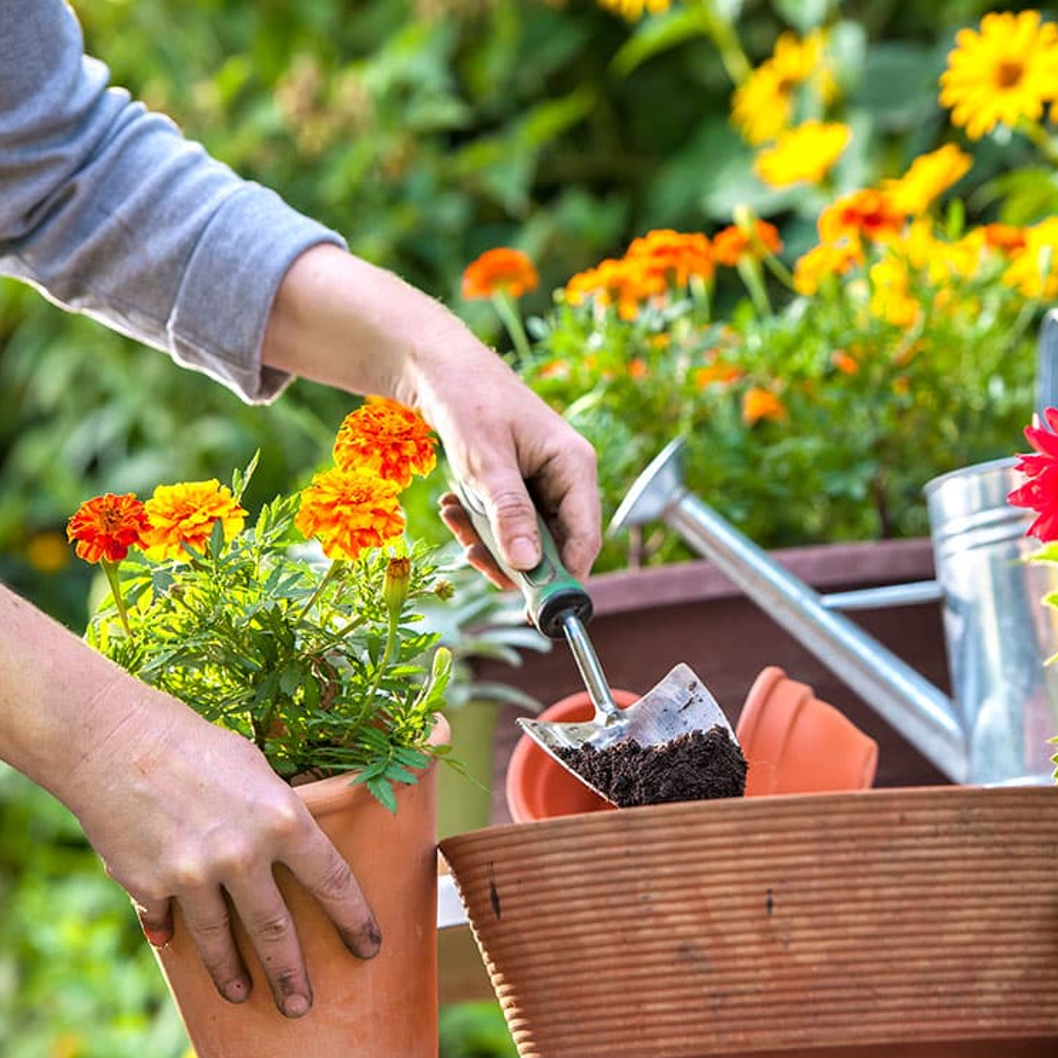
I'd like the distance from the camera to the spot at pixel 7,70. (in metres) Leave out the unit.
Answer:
1.65
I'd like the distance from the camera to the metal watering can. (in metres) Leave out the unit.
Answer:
1.80
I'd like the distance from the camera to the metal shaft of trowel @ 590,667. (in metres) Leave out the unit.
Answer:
1.49
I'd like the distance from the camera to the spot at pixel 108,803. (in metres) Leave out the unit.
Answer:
1.31
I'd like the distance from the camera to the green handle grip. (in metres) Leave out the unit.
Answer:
1.52
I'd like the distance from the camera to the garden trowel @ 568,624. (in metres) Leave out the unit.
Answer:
1.49
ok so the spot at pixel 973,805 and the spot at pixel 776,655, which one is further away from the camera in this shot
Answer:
spot at pixel 776,655
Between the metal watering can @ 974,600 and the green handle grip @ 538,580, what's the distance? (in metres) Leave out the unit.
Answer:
0.38
